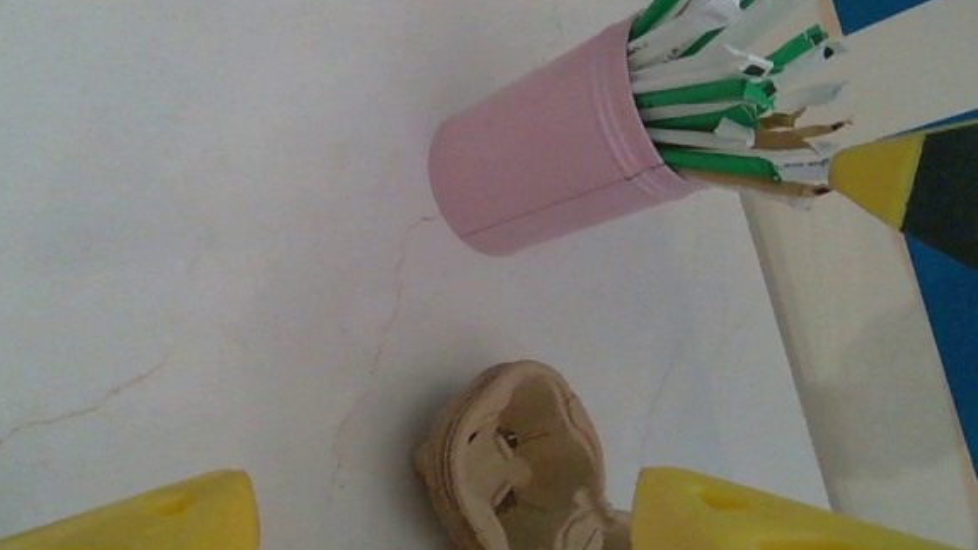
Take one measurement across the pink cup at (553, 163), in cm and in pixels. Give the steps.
Actual size ~ 9.5 cm
Edge pixels: (521, 79), (579, 228)
Size in the image = sqrt((579 - 521)**2 + (228 - 79)**2) = 160 px
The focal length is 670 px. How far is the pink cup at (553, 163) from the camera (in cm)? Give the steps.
Depth = focal length * actual size / size in the image = 670 * 9.5 / 160 = 39.8 cm
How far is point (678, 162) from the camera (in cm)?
32.9
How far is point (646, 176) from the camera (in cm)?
34.1
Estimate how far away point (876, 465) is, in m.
0.697
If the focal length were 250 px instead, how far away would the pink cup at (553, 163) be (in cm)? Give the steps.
Depth = focal length * actual size / size in the image = 250 * 9.5 / 160 = 14.8 cm
